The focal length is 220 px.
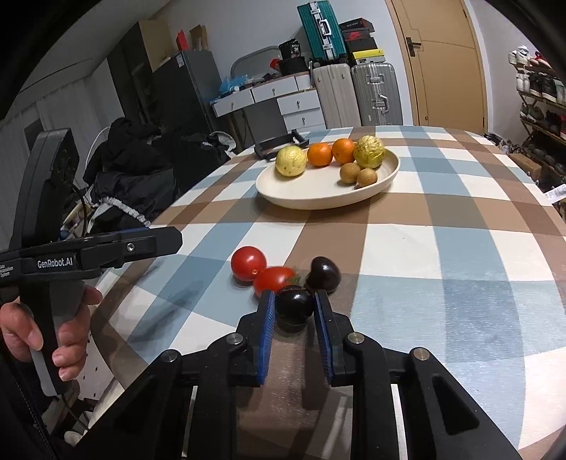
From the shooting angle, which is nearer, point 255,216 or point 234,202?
point 255,216

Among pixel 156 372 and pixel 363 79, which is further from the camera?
pixel 363 79

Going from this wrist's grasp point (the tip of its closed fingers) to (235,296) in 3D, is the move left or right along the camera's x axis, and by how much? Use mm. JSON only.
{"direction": "left", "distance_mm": 50}

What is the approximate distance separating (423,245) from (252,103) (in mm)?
1911

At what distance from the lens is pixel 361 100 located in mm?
1352

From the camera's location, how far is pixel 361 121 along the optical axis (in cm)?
148.5

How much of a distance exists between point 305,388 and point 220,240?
7.56 inches

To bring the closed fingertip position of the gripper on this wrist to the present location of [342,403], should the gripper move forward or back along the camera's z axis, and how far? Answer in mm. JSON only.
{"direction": "back", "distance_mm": 37}

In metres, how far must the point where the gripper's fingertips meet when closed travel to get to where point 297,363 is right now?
0.037

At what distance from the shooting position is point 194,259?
23.3 centimetres

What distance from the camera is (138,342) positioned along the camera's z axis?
154 mm

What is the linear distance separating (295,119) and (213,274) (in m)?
1.777

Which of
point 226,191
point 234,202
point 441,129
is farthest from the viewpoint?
point 441,129

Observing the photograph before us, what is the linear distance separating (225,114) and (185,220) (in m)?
1.848

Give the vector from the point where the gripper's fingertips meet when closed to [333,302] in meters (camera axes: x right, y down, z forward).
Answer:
(0.027, 0.003, 0.018)

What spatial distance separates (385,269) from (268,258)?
0.104 metres

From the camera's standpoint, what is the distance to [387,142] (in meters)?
0.376

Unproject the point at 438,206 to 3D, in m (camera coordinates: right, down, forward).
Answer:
(0.154, -0.041, 0.191)

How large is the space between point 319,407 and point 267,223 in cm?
19.6

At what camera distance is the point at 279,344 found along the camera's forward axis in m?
0.131

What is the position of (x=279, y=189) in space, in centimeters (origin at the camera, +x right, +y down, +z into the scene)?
(-2.0, -7.8, 30.2)

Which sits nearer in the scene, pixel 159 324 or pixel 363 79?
pixel 159 324

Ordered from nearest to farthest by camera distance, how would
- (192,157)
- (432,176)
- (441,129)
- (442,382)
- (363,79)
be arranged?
(442,382) → (432,176) → (441,129) → (192,157) → (363,79)

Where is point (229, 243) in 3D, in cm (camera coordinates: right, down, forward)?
(-7.2, -0.2, 23.9)

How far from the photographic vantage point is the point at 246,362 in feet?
0.215

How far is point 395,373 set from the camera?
2.40 inches

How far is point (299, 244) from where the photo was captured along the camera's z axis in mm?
204
